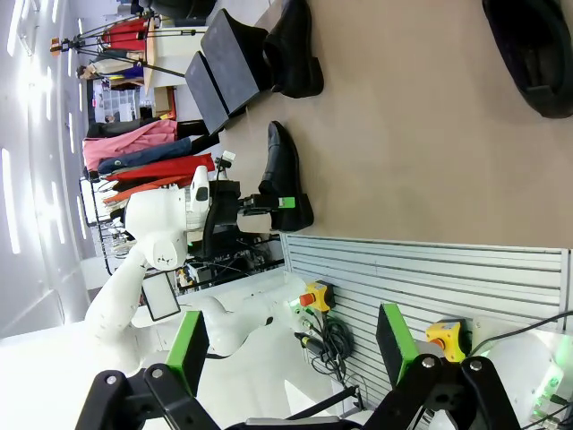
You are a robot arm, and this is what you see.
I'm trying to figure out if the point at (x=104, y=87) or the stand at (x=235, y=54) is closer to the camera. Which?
stand at (x=235, y=54)

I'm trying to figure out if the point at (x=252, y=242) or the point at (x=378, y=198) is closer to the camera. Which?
point at (x=378, y=198)

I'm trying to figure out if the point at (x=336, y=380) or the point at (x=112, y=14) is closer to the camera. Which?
point at (x=336, y=380)

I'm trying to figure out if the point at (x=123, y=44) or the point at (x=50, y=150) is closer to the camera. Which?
point at (x=123, y=44)

